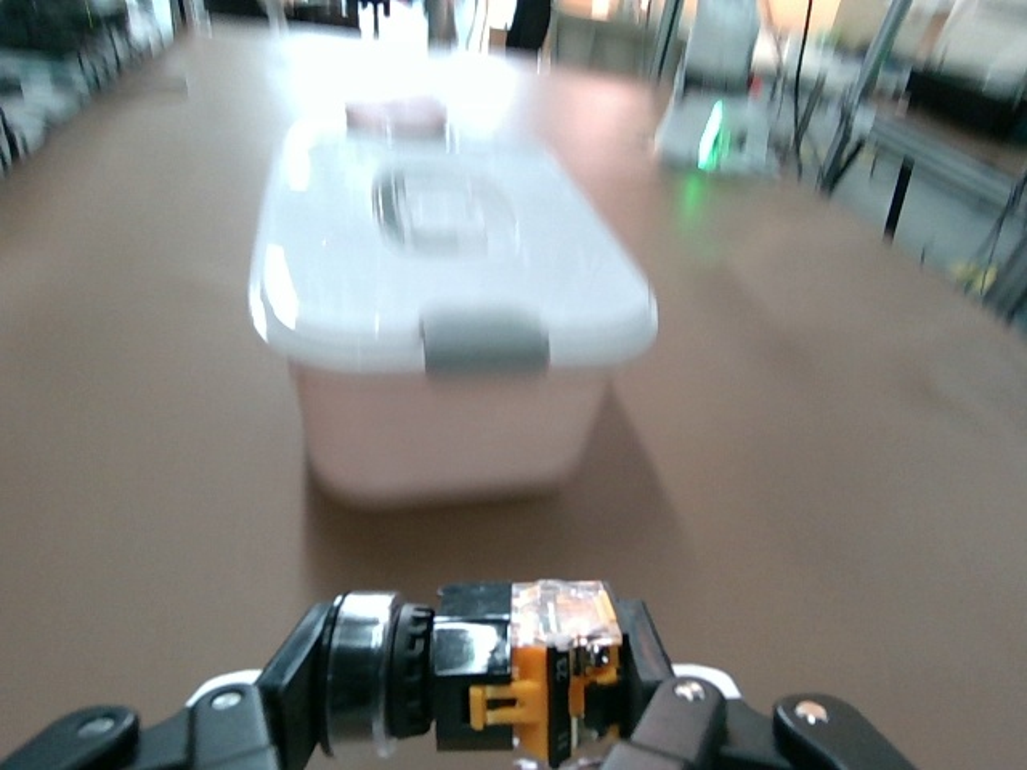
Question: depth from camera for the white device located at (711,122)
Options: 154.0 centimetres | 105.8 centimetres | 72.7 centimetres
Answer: 105.8 centimetres

